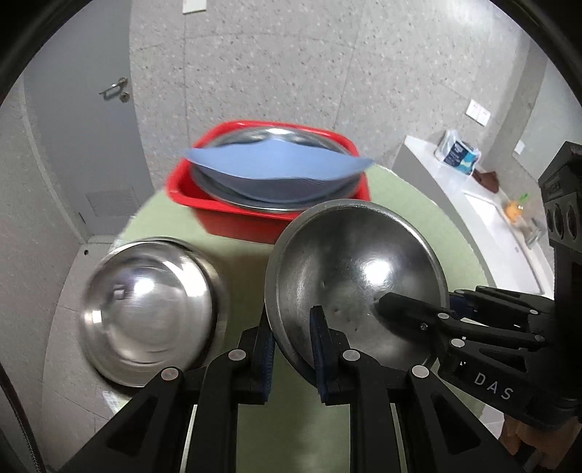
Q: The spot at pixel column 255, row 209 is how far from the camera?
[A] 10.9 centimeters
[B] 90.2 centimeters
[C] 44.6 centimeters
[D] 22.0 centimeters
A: D
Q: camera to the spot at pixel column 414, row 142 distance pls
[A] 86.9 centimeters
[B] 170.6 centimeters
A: A
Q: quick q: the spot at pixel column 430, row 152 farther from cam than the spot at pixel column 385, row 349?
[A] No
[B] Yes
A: B
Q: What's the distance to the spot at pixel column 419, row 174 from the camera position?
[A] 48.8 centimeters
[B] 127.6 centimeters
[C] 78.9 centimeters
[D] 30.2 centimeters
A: C
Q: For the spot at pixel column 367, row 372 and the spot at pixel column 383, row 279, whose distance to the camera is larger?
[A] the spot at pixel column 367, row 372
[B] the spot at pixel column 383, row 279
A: B
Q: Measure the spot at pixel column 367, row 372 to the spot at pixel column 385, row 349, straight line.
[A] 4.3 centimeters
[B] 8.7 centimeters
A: B
